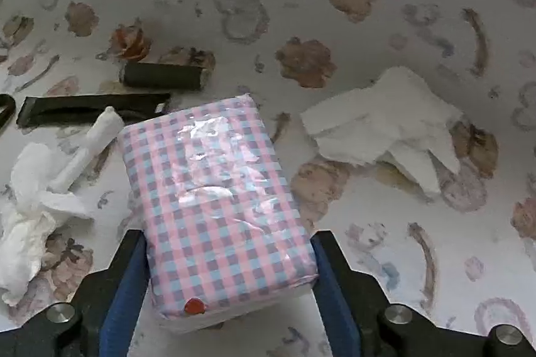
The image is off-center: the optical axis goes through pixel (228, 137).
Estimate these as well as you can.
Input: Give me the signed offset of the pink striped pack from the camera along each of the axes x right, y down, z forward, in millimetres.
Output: (0, 29, 106)
